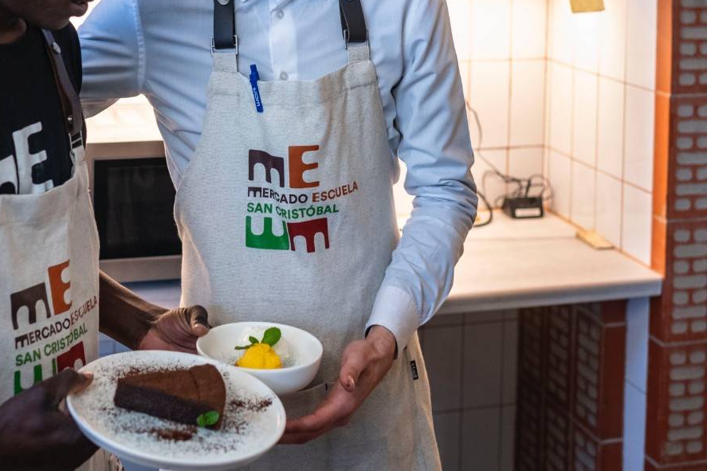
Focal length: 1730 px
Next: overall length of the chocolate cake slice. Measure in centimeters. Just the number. 12
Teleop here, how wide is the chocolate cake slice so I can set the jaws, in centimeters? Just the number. 6
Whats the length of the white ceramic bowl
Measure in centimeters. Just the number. 15
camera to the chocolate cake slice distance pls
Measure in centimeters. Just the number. 194
